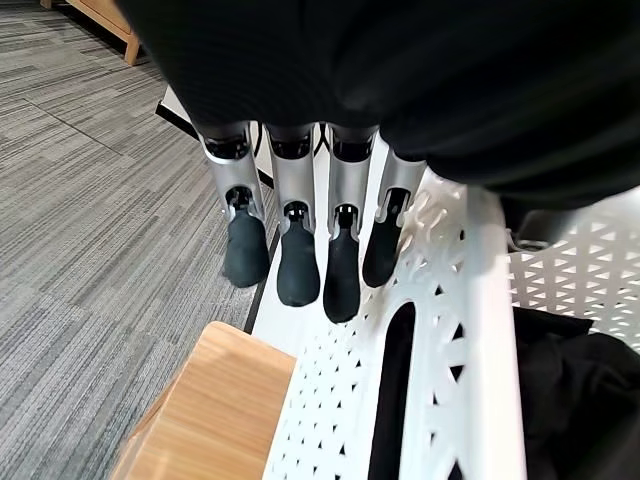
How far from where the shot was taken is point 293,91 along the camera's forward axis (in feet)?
0.207

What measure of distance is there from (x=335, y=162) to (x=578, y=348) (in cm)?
17.6

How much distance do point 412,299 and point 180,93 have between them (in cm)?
8.7

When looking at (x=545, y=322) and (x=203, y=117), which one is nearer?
(x=203, y=117)

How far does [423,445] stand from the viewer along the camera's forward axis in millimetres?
77

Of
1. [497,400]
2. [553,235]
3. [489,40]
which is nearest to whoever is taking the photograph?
[489,40]

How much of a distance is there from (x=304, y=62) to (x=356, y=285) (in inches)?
2.90

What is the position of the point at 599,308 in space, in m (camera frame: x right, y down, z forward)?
(0.159, 0.029, 0.182)

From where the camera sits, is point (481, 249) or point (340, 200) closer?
point (481, 249)

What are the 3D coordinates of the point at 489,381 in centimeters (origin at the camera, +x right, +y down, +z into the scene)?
(3.5, 2.6, 6.7)

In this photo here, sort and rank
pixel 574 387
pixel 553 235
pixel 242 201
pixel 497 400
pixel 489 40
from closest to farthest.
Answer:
pixel 489 40 → pixel 497 400 → pixel 553 235 → pixel 242 201 → pixel 574 387

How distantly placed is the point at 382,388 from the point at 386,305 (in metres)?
0.031

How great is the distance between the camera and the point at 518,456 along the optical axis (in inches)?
2.40

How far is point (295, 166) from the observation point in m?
0.108

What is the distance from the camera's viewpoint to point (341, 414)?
0.138 meters

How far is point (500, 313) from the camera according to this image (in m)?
0.074

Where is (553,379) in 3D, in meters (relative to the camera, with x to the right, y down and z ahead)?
(0.121, 0.064, 0.166)

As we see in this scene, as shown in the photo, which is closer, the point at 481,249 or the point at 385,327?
the point at 481,249

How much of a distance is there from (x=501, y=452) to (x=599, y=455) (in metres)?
0.141

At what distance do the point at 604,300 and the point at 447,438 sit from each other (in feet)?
0.553

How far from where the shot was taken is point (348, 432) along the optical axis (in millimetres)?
126

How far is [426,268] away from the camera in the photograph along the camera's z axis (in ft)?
0.341

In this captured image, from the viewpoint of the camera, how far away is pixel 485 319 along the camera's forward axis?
7.4 centimetres
